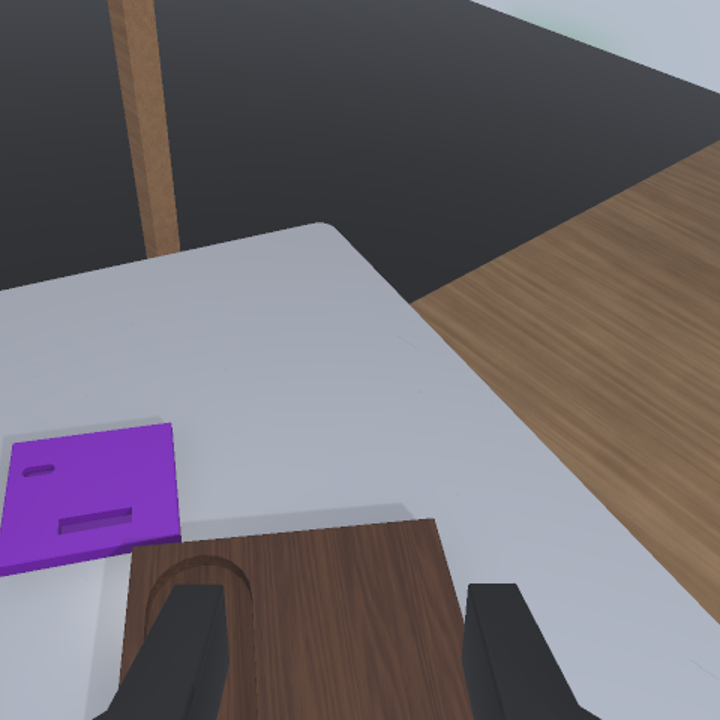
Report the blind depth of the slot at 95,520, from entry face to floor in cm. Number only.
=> 0.6
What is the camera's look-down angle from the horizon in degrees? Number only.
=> 43
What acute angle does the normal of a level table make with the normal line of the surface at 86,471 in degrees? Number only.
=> 0
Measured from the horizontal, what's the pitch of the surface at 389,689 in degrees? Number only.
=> 0
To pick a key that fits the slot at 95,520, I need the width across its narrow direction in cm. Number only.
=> 0.8
